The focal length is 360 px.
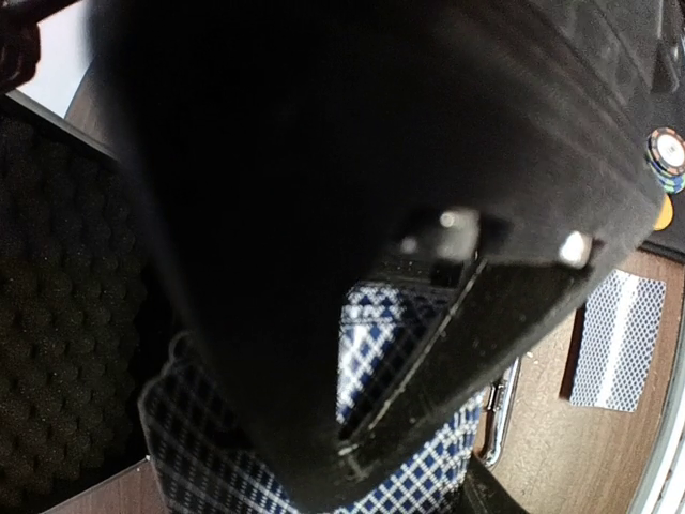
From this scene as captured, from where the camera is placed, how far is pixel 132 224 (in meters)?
0.204

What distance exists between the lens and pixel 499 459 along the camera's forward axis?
202 millimetres

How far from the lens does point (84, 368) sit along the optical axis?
0.168 m

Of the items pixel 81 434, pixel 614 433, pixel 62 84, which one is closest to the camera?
pixel 81 434

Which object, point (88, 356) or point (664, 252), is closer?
point (88, 356)

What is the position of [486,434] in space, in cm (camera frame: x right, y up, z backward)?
(8.8, -11.0, -21.0)

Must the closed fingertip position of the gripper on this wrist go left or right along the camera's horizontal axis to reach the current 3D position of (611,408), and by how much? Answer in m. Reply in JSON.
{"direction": "right", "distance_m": 0.180}

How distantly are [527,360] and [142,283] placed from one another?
0.269 meters

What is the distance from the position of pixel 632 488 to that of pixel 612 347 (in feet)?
0.392

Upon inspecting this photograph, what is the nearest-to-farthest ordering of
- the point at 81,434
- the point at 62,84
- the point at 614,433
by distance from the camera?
1. the point at 81,434
2. the point at 614,433
3. the point at 62,84

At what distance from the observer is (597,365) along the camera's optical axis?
7.88 inches

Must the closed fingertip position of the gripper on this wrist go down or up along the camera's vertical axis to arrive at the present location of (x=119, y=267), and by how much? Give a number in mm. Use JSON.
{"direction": "up", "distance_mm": 52}

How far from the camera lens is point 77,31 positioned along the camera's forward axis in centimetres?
32.8

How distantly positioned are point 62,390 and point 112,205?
0.373 ft

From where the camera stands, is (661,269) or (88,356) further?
(661,269)

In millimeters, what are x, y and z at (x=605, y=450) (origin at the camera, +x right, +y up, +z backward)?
(182, -132, -192)

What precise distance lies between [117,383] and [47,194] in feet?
0.446

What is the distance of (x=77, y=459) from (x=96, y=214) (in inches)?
6.03

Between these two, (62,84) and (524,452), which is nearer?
(524,452)

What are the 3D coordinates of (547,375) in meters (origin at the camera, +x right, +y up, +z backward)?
(0.131, -0.073, -0.210)

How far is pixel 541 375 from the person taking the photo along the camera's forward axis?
0.211 meters

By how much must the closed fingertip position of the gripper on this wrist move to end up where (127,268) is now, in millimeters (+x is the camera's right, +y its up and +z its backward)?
(-148, 52, -111)

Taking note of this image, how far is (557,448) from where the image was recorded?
20.1 cm

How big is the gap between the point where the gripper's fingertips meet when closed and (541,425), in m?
0.178

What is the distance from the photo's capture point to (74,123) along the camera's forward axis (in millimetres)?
344

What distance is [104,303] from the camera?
0.609 ft

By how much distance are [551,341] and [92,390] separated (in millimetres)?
300
